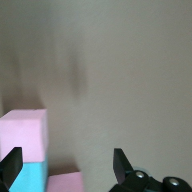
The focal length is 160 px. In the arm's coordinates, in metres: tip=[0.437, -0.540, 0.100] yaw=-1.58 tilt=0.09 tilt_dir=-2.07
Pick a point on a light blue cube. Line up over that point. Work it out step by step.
Light blue cube: pixel (30, 176)
Spot straight below the gripper: (67, 125)
Gap right in the picture ≈ -0.053 m
Gap up in the picture ≈ -0.052 m
Picture right, in the arm's axes = (cos(yaw), sin(yaw)) = (cos(-1.58), sin(-1.58)) = (-0.009, -1.000)
Picture up, in the arm's axes = (-sin(yaw), cos(yaw)) = (1.000, -0.009)
Move = gap right * picture right + gap up * picture up = -0.053 * (-0.009, -1.000) + (-0.052) * (1.000, -0.009) = (-0.052, 0.053) m
New position = tip + move = (0.437, -0.540) + (-0.052, 0.053) = (0.385, -0.487) m
Length of the move = sqrt((-0.052)^2 + 0.053^2) = 0.074 m
Lined up before the move (within 0.02 m)? 0.074 >= 0.02, so no
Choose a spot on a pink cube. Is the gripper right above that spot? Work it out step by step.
Pink cube: pixel (22, 134)
Spot straight below the gripper: (67, 125)
Gap right in the picture ≈ -0.059 m
Gap up in the picture ≈ 0.008 m (as if seen from straight overhead; perspective puts the point's pixel below the landing spot)
Picture right, in the arm's axes = (cos(yaw), sin(yaw)) = (cos(-1.58), sin(-1.58)) = (-0.009, -1.000)
Picture up, in the arm's axes = (-sin(yaw), cos(yaw)) = (1.000, -0.009)
Move = gap right * picture right + gap up * picture up = -0.059 * (-0.009, -1.000) + 0.008 * (1.000, -0.009) = (0.009, 0.059) m
New position = tip + move = (0.437, -0.540) + (0.009, 0.059) = (0.446, -0.481) m
Length of the move = sqrt(0.009^2 + 0.059^2) = 0.060 m
Lined up (within 0.02 m)? 0.060 >= 0.02, so no
